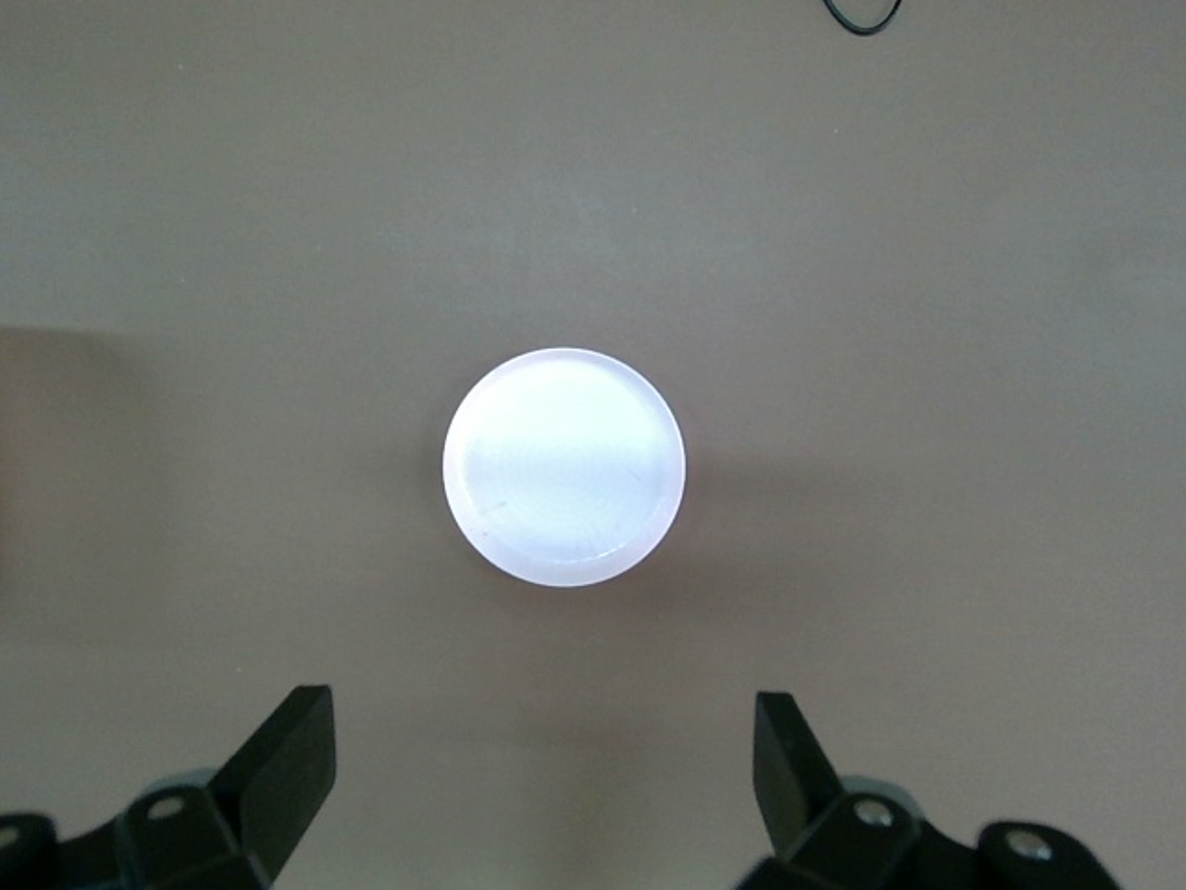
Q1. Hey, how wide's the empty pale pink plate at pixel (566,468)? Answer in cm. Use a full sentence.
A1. The empty pale pink plate at pixel (566,468) is roughly 18.3 centimeters across.

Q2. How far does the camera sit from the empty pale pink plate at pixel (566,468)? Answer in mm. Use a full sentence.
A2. From the viewpoint of this photo, the empty pale pink plate at pixel (566,468) is 555 millimeters away.

